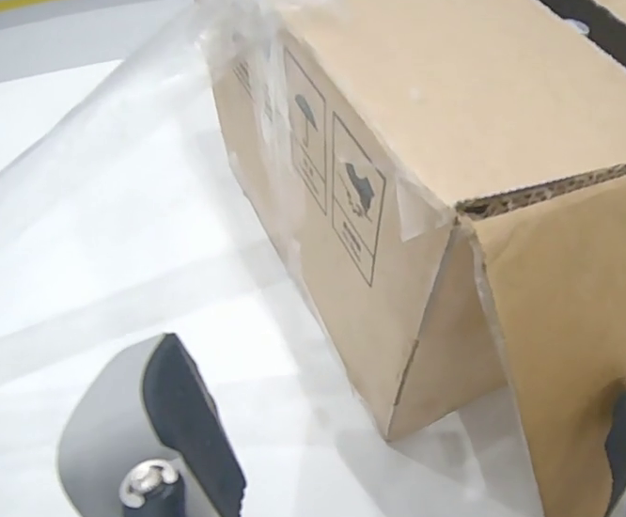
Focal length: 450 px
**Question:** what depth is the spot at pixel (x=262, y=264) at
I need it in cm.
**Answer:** Approximately 30.9 centimetres.

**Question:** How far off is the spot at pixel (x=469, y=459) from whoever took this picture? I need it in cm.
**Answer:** Estimated at 21.7 centimetres.

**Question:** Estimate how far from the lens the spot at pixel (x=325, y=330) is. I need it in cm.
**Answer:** Roughly 25.7 centimetres.

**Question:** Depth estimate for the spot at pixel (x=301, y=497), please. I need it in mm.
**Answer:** I'd say 211 millimetres.

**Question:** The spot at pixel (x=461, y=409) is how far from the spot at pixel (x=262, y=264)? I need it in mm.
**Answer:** Around 157 millimetres.

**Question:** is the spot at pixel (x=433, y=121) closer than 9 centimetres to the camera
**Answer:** no

